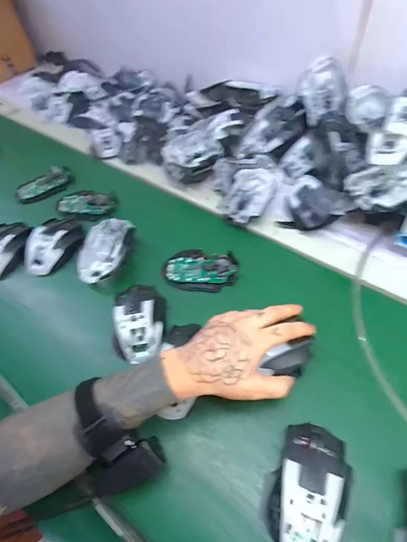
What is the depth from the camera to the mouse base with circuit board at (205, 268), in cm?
48.8
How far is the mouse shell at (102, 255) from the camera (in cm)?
51.0
